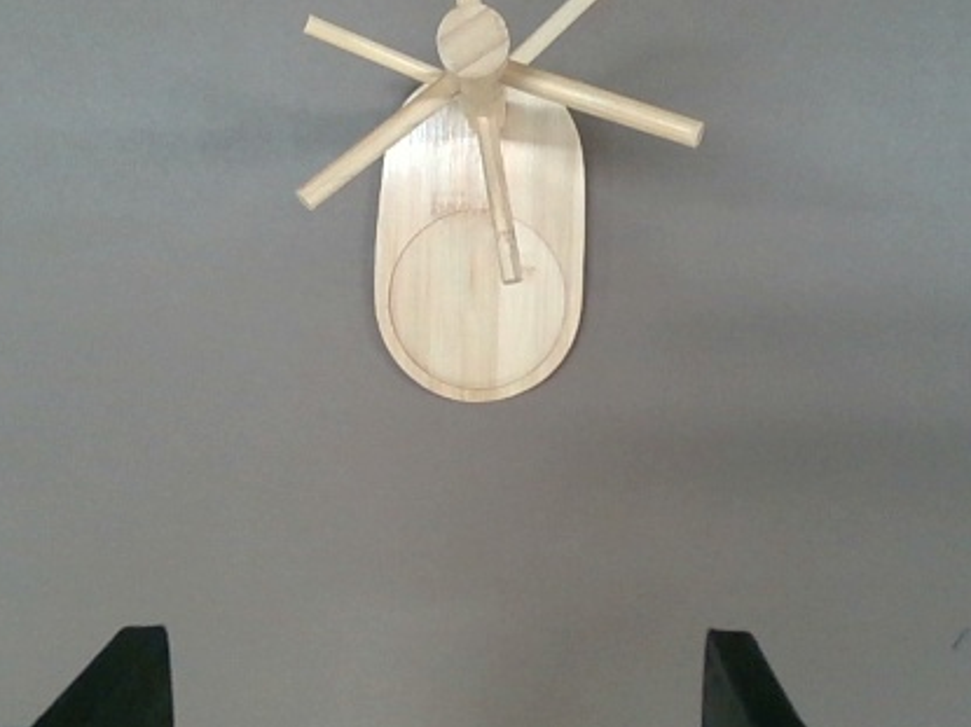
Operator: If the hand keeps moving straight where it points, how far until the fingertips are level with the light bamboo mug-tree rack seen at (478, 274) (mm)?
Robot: 445 mm
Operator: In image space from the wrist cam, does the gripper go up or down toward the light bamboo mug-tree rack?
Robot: Up
